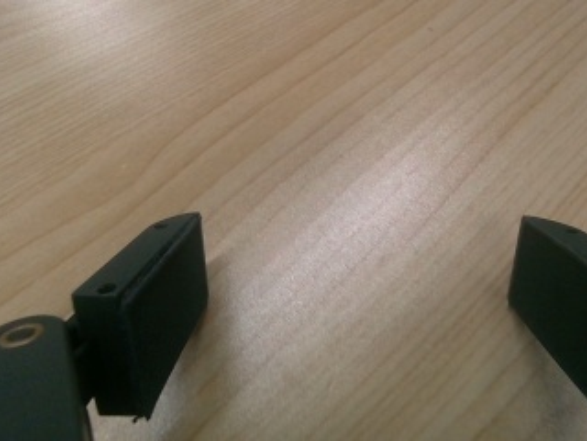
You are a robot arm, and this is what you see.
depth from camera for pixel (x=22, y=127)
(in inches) 5.4
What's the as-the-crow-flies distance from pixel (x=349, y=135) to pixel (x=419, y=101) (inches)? 1.1
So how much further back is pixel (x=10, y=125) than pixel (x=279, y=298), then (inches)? 1.3
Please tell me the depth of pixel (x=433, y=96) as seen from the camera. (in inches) 5.2
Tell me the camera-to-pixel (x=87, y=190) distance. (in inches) 4.9
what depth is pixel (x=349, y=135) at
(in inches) 5.0
